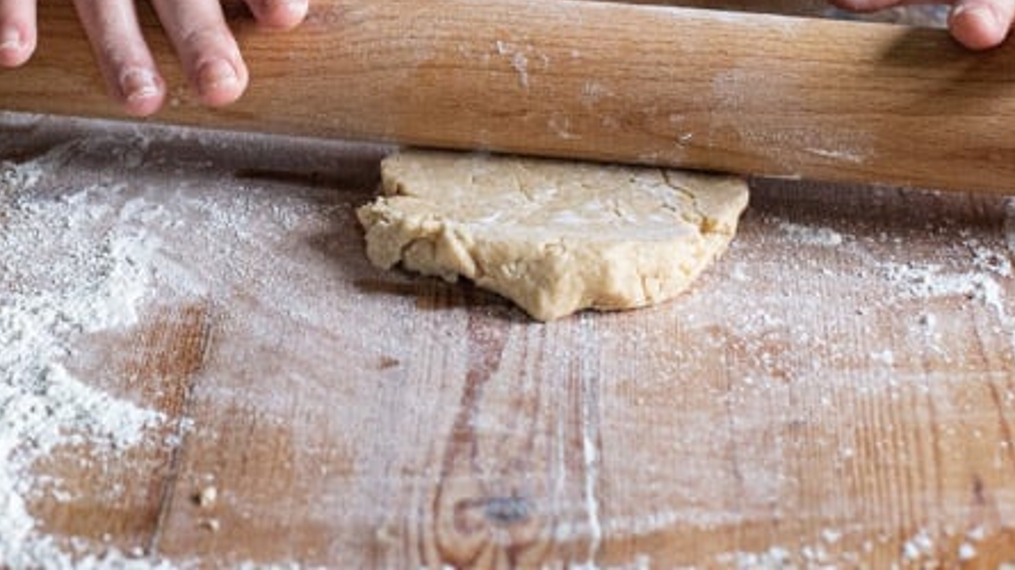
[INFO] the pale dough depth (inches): 29.5
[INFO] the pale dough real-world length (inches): 4.3
